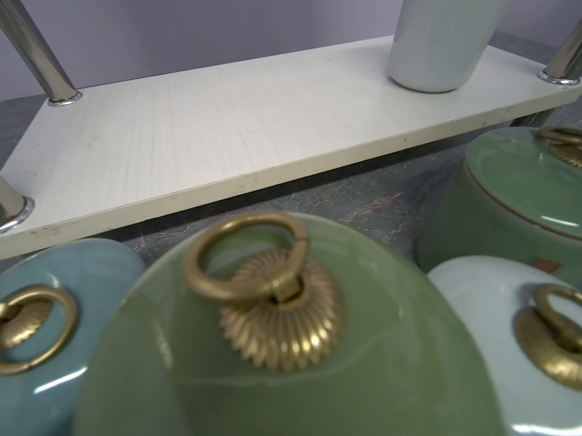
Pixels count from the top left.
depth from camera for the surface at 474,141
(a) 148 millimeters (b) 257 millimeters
a
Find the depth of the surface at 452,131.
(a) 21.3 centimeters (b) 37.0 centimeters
a
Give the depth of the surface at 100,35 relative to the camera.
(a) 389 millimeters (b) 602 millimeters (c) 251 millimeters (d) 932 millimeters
a
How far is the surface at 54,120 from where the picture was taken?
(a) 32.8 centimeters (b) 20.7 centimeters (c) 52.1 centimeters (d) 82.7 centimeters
b
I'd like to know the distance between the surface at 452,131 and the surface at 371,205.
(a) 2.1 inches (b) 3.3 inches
b
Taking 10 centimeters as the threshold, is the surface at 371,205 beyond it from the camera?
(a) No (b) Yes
b
